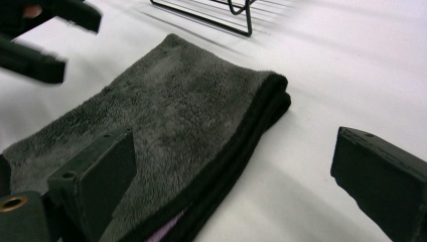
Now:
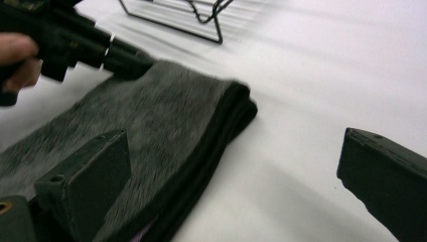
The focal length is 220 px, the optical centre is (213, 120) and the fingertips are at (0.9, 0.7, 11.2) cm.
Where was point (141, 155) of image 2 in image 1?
[175, 143]
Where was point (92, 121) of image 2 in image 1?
[122, 106]
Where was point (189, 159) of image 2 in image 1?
[226, 148]
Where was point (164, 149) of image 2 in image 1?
[199, 138]
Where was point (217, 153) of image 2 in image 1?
[252, 143]
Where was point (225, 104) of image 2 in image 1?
[263, 95]
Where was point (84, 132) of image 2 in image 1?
[115, 117]
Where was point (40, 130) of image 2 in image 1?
[72, 113]
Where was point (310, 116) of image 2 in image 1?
[344, 112]
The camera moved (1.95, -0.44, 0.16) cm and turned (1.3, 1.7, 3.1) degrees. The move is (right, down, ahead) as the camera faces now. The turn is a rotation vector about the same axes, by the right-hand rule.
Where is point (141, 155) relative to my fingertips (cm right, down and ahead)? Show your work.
Match in image 1: (175, 143)
Lens distortion: small
Corrected for the turn = (175, 143) rotated by (-1.3, -1.7, -3.1) degrees = (170, 150)
Parallax in x = 170 − 141 = 29 px
Pixels from centre = 170 − 213 = -43 px
Depth = (focal length × move right − pixels from centre × move ahead) / parallax = (220 × 1.95 − (-43) × 0.16) / 29 = (429 − (-6.88)) / 29 = 435.88 / 29 = 15.0 cm
Right of the camera = (x − centre x) × depth / focal length = (141 − 213) × 15.0 / 220 = -4.9 cm
Down from the camera = (y − centre y) × depth / focal length = (155 − 120) × 15.0 / 220 = 2.4 cm
Offset = (right, down, depth) − fingertips = (-4.9, 2.4, 15.0) − (0.9, 0.7, 11.2) = (-5.8, 1.7, 3.8) cm
Between the fingers? no
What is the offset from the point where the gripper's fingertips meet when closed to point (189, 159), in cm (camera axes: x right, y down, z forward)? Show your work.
Match in image 1: (226, 148)
Lens distortion: small
Corrected for the turn = (226, 148) rotated by (-1.3, -1.7, -3.1) degrees = (221, 152)
Parallax in x = 221 − 189 = 32 px
Pixels from centre = 221 − 213 = 8 px
Depth = (focal length × move right − pixels from centre × move ahead) / parallax = (220 × 1.95 − 8 × 0.16) / 32 = (429 − 1.28) / 32 = 427.72 / 32 = 13.4 cm
Right of the camera = (x − centre x) × depth / focal length = (189 − 213) × 13.4 / 220 = -1.5 cm
Down from the camera = (y − centre y) × depth / focal length = (159 − 120) × 13.4 / 220 = 2.4 cm
Offset = (right, down, depth) − fingertips = (-1.5, 2.4, 13.4) − (0.9, 0.7, 11.2) = (-2.4, 1.7, 2.2) cm
Between the fingers? no
